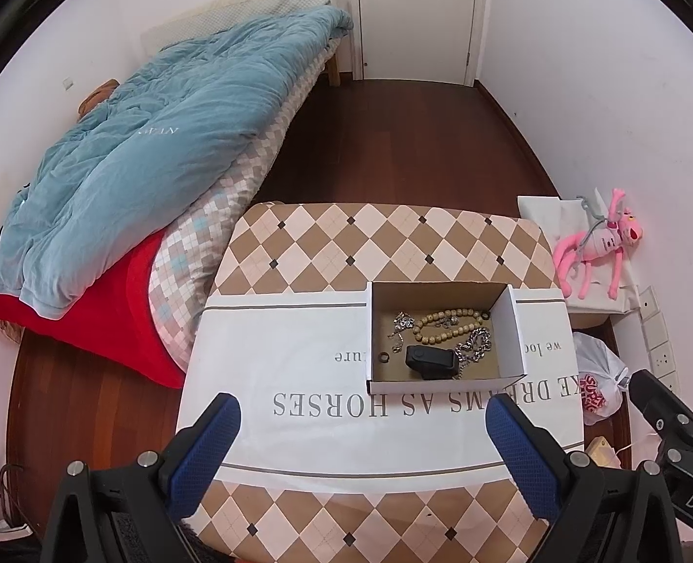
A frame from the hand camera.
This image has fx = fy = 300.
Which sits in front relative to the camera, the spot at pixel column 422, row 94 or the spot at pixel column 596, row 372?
the spot at pixel column 596, row 372

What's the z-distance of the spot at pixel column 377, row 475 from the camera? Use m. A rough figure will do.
about 0.29 m

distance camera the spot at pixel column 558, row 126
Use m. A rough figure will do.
about 0.93 m

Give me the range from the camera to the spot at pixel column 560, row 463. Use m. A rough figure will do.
about 0.06 m

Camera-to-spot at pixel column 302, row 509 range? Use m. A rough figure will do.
about 0.27 m

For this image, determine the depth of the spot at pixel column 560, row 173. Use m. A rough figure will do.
about 0.99 m

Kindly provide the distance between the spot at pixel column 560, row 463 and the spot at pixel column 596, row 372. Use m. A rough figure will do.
about 0.81 m

